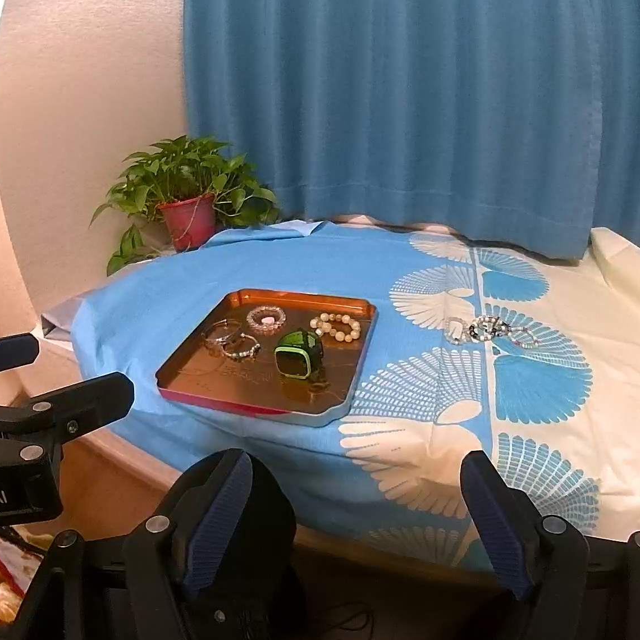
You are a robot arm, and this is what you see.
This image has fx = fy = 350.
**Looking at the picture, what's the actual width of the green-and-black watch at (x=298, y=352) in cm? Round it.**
6 cm

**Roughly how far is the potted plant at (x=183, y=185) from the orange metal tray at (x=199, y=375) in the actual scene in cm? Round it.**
54 cm

